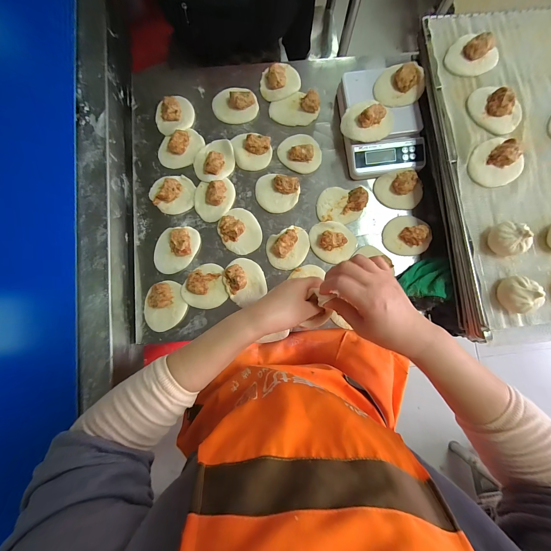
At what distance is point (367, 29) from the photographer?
1.70 metres

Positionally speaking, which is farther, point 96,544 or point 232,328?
point 232,328

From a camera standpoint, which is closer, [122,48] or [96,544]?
[96,544]

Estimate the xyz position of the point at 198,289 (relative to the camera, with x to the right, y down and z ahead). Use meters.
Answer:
(-0.148, 0.027, 0.460)

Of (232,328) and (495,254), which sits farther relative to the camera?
(495,254)

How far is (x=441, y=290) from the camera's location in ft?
1.46

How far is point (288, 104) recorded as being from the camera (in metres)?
0.52

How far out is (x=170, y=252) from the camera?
1.580ft

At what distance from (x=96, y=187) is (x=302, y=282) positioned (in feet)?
1.45

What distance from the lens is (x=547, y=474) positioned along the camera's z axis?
0.25 meters

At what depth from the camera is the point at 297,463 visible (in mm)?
222

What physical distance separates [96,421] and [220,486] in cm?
15.4

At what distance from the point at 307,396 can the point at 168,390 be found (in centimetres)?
16.8

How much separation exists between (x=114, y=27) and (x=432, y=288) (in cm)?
86.6

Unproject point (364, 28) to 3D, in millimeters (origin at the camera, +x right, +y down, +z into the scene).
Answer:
(638, -1773, 1706)

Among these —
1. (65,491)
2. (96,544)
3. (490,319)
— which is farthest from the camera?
(490,319)

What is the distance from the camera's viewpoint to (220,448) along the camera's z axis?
0.823ft

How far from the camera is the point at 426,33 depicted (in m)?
0.45

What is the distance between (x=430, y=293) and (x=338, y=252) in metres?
0.19

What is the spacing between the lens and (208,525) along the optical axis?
17.7 cm

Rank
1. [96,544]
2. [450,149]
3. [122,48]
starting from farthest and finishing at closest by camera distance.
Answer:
[122,48] > [450,149] > [96,544]

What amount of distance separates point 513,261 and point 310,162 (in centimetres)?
40.8

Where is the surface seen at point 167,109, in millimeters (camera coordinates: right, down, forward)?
(-224, -344, 491)
